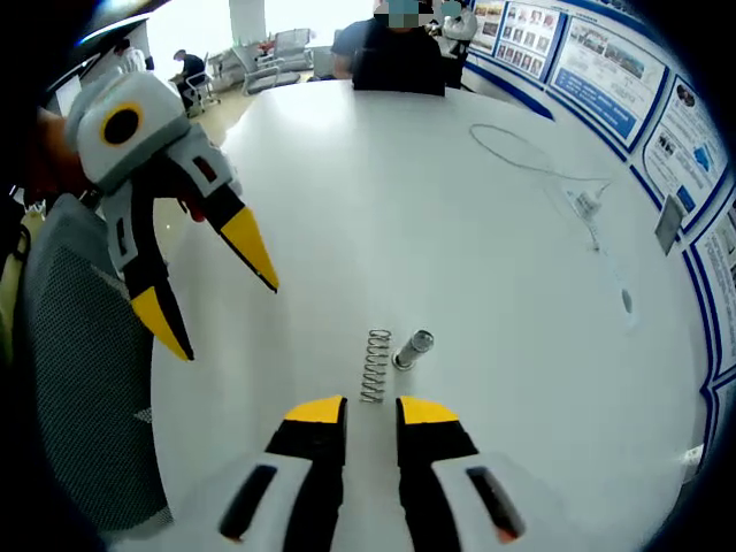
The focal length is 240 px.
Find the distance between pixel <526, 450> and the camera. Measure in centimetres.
~13 cm
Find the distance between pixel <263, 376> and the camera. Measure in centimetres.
~15 cm
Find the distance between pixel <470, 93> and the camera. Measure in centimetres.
~51 cm
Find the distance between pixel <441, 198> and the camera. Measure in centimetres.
~25 cm
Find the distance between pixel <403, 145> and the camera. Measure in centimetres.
~30 cm
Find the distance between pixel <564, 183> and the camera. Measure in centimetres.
~32 cm
